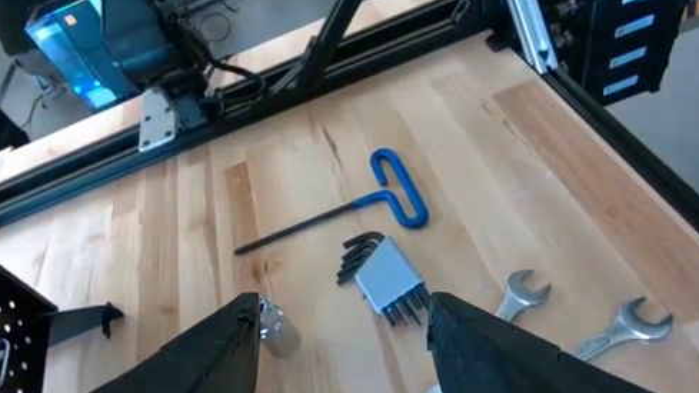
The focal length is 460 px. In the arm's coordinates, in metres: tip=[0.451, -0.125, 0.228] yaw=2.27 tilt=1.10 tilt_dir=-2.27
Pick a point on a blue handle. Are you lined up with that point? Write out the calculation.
Blue handle: at (418, 202)
Spot straight below the gripper: below the picture
Offset right in the picture ≈ 0.017 m
Offset up in the picture ≈ 0.234 m
Picture right, in the arm's axes = (cos(yaw), sin(yaw)) = (cos(2.27), sin(2.27)) = (-0.644, 0.765)
Picture up, in the arm's axes = (-sin(yaw), cos(yaw)) = (-0.765, -0.644)
Move = offset right × picture right + offset up × picture up = 0.017 × (-0.644, 0.765) + 0.234 × (-0.765, -0.644) = (-0.190, -0.138) m
Goal = tip + move = (0.451, -0.125) + (-0.190, -0.138) = (0.261, -0.263) m
Distance to move = √((-0.190)² + (-0.138)²) = 0.235 m
Lined up (within 0.02 m)? 0.235 ≥ 0.02, so no
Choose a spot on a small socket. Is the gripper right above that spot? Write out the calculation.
Small socket: at (275, 332)
Spot straight below the gripper: below the picture
Offset right in the picture ≈ -0.105 m
Offset up in the picture ≈ 0.118 m
Picture right, in the arm's axes = (cos(yaw), sin(yaw)) = (cos(2.27), sin(2.27)) = (-0.644, 0.765)
Picture up, in the arm's axes = (-sin(yaw), cos(yaw)) = (-0.765, -0.644)
Move = offset right × picture right + offset up × picture up = -0.105 × (-0.644, 0.765) + 0.118 × (-0.765, -0.644) = (-0.023, -0.156) m
Goal = tip + move = (0.451, -0.125) + (-0.023, -0.156) = (0.428, -0.281) m
Distance to move = √((-0.023)² + (-0.156)²) = 0.158 m
Lined up (within 0.02 m)? 0.158 ≥ 0.02, so no
